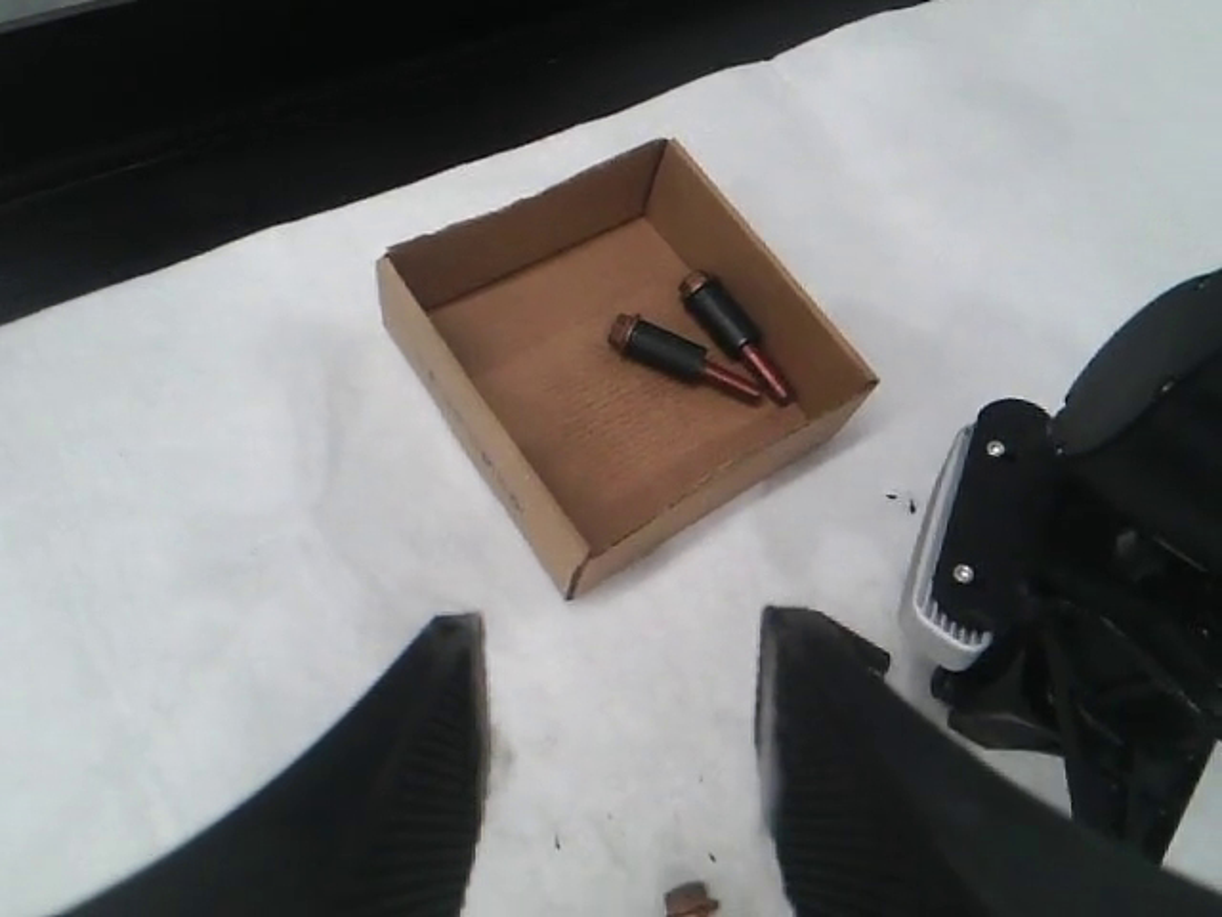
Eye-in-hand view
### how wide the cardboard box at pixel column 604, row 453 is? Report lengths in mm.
roughly 155 millimetres

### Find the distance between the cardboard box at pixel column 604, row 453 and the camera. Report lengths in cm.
Close to 40.5 centimetres.

